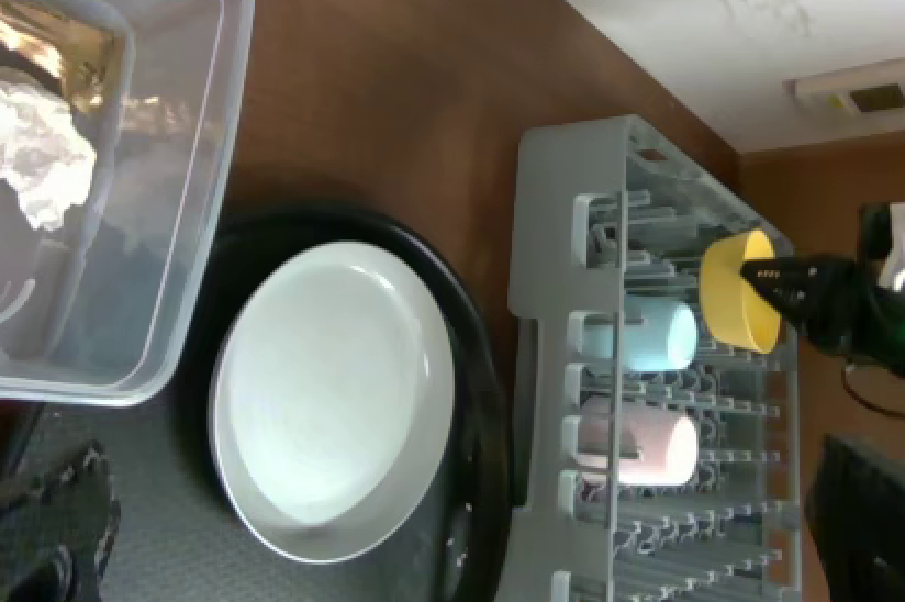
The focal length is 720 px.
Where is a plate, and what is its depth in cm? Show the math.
Position in the image: (337, 378)
Endpoints: (331, 244), (331, 561)
Apparent size = 561 - 244 = 317 px
Actual size ≈ 18.6 cm
Depth = focal length * actual size / apparent size = 720 * 18.6 / 317 = 42.2 cm
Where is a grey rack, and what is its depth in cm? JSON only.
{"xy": [613, 242], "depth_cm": 57.2}
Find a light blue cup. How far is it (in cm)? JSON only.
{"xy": [664, 328], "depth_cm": 59.4}
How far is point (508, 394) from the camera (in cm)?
58.3
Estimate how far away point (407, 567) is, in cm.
48.2
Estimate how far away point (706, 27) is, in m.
0.760
